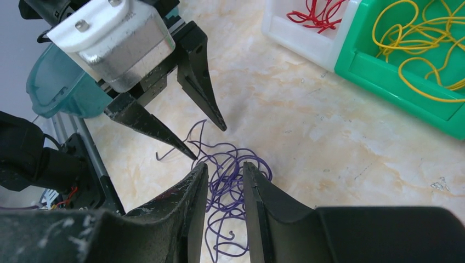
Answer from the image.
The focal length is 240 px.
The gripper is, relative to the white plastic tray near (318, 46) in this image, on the left.
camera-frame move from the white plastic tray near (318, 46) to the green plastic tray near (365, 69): 3.1cm right, 3.4cm down and 3.5cm back
